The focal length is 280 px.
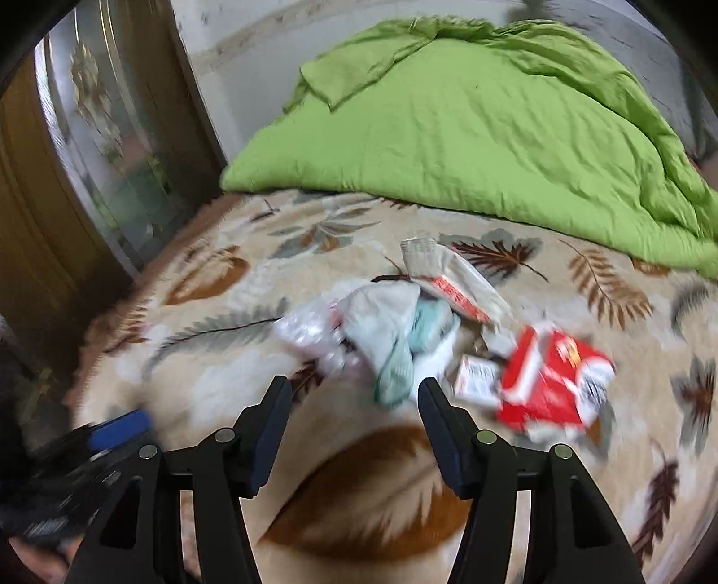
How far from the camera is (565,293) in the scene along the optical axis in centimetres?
25.4

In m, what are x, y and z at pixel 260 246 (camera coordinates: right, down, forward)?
(-0.148, -0.101, 0.410)

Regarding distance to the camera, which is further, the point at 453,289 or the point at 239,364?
the point at 239,364

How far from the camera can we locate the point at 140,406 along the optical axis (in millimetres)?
247

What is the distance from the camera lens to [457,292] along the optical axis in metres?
0.226

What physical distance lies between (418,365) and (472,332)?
66mm

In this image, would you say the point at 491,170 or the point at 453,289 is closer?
the point at 453,289

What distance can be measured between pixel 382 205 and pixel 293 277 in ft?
0.671

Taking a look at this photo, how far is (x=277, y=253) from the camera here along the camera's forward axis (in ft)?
1.285

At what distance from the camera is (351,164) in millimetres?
436

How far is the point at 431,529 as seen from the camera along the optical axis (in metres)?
0.142

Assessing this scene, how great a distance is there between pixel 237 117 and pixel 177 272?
0.828 m

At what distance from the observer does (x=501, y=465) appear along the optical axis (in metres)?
0.062

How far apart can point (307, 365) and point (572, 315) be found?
0.950ft

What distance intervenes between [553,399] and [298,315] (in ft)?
0.688

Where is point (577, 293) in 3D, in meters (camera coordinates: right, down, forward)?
(0.267, -0.020, 0.250)

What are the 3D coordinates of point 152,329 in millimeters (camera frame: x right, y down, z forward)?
(-306, 28, 337)

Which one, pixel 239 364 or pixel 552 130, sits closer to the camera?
pixel 239 364

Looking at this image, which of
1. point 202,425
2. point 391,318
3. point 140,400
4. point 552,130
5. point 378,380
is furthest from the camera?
point 552,130

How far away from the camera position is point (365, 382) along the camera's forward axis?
23.8 centimetres

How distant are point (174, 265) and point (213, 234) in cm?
9.9

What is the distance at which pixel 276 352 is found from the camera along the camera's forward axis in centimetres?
27.0

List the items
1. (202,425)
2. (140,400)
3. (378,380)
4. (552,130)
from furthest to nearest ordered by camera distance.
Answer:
(552,130)
(140,400)
(202,425)
(378,380)
